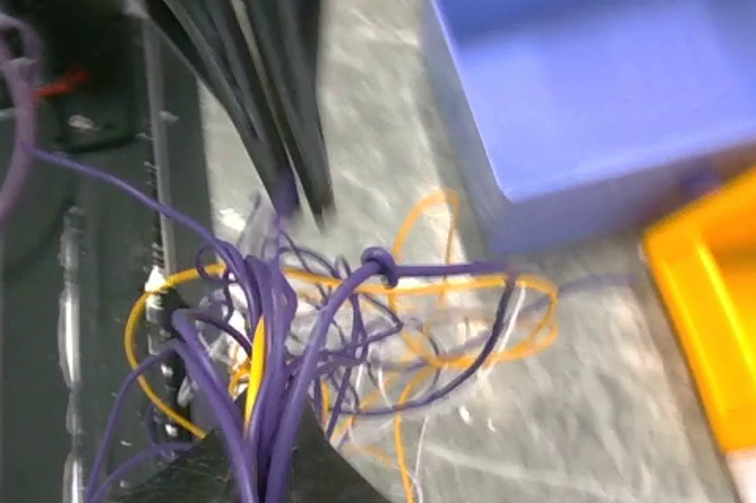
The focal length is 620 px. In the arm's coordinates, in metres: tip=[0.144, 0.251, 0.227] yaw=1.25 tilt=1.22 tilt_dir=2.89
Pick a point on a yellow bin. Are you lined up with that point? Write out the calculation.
Yellow bin: pixel (742, 246)
Going straight down, the gripper lands at: (273, 403)
Error right in the image ≈ 0.221 m
Error up in the image ≈ 0.126 m
Image right, in the arm's axes = (cos(yaw), sin(yaw)) = (cos(1.25), sin(1.25)) = (0.315, 0.949)
Image up, in the arm's axes = (-sin(yaw), cos(yaw)) = (-0.949, 0.315)
Move = error right × image right + error up × image up = 0.221 × (0.315, 0.949) + 0.126 × (-0.949, 0.315) = (-0.050, 0.249) m
Target = tip + move = (0.144, 0.251) + (-0.050, 0.249) = (0.094, 0.500) m
Length of the move = √((-0.050)² + 0.249²) = 0.254 m
Lined up (within 0.02 m)? 0.254 ≥ 0.02, so no
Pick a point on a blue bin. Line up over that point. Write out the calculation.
Blue bin: pixel (602, 78)
Going straight down, the gripper lands at: (273, 403)
Error right in the image ≈ 0.165 m
Error up in the image ≈ 0.251 m
Image right, in the arm's axes = (cos(yaw), sin(yaw)) = (cos(1.25), sin(1.25)) = (0.315, 0.949)
Image up, in the arm's axes = (-sin(yaw), cos(yaw)) = (-0.949, 0.315)
Move = error right × image right + error up × image up = 0.165 × (0.315, 0.949) + 0.251 × (-0.949, 0.315) = (-0.186, 0.236) m
Target = tip + move = (0.144, 0.251) + (-0.186, 0.236) = (-0.042, 0.487) m
Length of the move = √((-0.186)² + 0.236²) = 0.300 m
Lined up to begin with (within 0.02 m)? 0.300 ≥ 0.02, so no
